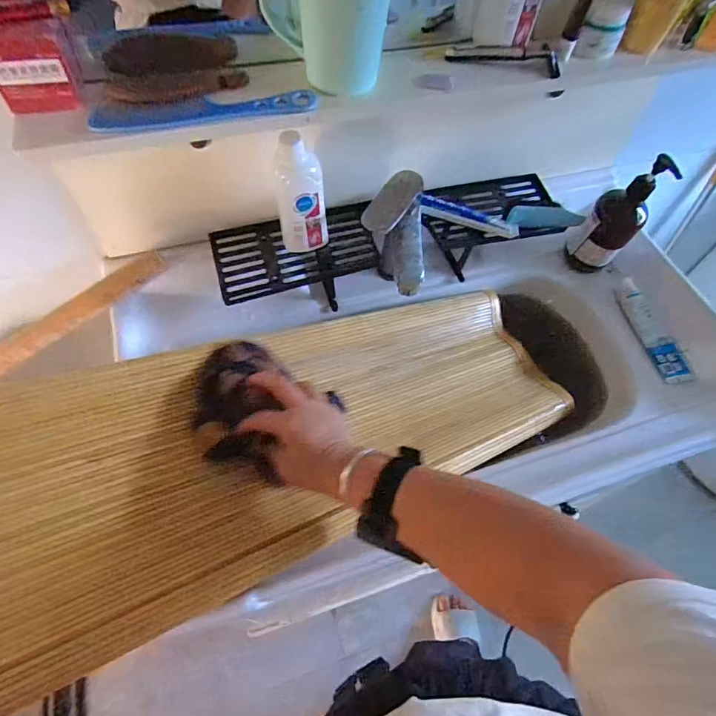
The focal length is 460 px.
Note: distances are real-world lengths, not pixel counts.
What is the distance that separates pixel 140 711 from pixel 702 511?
64.62 inches

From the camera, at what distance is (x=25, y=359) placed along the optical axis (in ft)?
1.86

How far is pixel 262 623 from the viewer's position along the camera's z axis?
0.89 meters

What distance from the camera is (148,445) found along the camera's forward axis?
0.46m

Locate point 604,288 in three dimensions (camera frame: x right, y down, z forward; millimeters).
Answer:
(387, -109, 722)

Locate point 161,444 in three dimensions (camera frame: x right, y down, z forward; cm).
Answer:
(-19.8, 8.7, 46.4)

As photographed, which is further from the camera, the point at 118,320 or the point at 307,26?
the point at 118,320

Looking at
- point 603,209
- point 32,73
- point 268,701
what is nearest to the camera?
point 32,73

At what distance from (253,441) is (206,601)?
0.487 ft

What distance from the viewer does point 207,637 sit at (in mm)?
1061

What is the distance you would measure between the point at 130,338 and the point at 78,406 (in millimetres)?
172

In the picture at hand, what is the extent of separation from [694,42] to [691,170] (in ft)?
1.48

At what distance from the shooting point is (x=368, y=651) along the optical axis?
1.06 m

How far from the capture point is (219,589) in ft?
1.40

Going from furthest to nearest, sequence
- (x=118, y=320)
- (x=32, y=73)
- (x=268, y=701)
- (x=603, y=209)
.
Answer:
(x=268, y=701)
(x=603, y=209)
(x=118, y=320)
(x=32, y=73)

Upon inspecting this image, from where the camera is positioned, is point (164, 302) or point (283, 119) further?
point (164, 302)

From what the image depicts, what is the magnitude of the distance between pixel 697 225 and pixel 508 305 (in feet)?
2.69

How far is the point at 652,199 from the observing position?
1.00m

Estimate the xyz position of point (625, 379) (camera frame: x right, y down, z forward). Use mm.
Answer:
(377, 30, 649)

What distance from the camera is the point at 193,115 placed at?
0.45m

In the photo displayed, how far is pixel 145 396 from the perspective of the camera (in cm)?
47.5

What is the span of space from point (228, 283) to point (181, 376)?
15.6 centimetres

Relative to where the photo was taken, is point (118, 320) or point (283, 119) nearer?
point (283, 119)
